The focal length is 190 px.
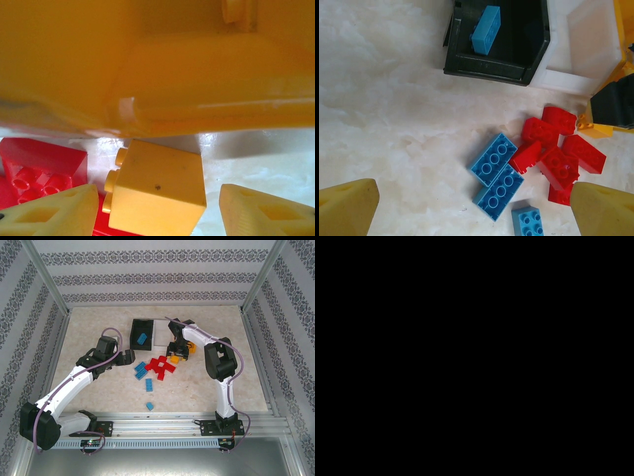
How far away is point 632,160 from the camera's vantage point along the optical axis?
1.139ft

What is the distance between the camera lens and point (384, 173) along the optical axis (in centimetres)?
22.1

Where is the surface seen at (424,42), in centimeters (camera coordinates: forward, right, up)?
(26.9, -6.7, 10.8)

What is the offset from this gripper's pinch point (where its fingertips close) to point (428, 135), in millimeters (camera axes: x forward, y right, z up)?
(151, -57, 15)

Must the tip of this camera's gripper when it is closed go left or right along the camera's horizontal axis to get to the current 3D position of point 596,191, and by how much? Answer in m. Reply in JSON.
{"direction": "right", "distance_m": 0.050}

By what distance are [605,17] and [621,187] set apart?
27.9 centimetres

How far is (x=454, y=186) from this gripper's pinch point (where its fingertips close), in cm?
15.9

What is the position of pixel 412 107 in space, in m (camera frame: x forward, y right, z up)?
(0.246, -0.077, 0.016)

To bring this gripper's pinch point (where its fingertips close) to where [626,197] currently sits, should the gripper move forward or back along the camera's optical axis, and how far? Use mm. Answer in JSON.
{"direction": "back", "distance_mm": 20}

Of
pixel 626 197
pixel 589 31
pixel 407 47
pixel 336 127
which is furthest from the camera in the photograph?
pixel 589 31

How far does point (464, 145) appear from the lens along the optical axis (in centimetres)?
25.7

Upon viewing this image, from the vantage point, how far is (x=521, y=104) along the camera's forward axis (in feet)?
0.977

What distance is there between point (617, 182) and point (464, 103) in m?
0.295

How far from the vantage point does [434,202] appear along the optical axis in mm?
231

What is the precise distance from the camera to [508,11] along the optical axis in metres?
0.322

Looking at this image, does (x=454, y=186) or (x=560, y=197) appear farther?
(x=560, y=197)

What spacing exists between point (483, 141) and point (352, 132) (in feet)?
0.524

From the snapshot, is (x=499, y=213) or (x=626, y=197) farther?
(x=499, y=213)

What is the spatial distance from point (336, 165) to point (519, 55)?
10.73 inches

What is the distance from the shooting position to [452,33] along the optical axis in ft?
0.690

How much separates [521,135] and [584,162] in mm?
101

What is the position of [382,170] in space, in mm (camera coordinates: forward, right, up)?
(221, -104, -59)

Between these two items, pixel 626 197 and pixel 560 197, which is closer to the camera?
pixel 626 197

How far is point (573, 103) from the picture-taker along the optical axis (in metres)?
0.331

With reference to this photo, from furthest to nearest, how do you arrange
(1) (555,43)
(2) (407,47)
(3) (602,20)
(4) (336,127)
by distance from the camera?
(3) (602,20) > (2) (407,47) > (1) (555,43) > (4) (336,127)

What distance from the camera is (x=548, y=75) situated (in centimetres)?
27.0

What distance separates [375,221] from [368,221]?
0.150m
